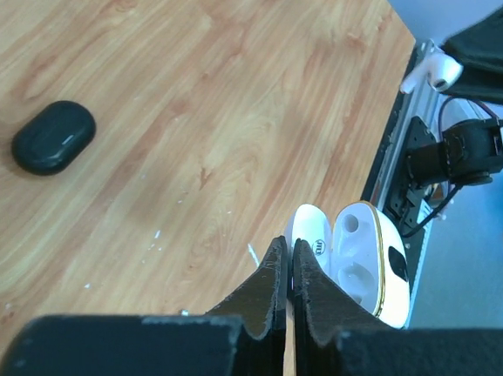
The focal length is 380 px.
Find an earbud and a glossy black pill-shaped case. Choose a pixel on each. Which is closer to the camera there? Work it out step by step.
Earbud: pixel (438, 71), depth ≈ 17.7 cm
Glossy black pill-shaped case: pixel (50, 141), depth ≈ 27.9 cm
Compare the depths: 17.7 < 27.9
Closer to the camera: earbud
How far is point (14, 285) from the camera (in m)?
0.269
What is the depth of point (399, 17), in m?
0.694
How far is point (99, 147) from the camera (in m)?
0.323
